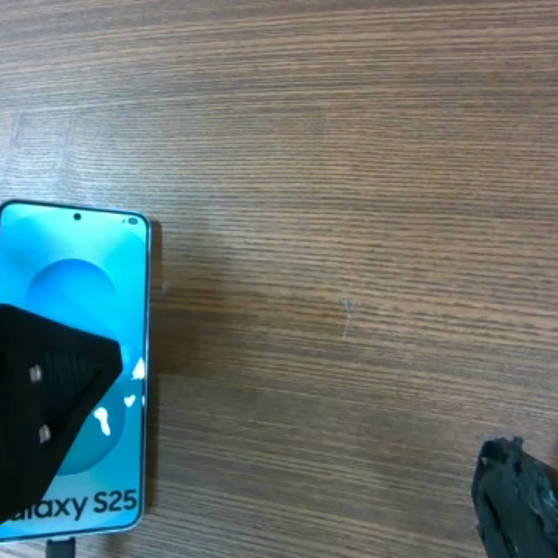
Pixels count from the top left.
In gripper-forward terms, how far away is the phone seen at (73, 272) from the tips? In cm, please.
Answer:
12.9
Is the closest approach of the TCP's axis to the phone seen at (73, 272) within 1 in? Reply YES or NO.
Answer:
NO
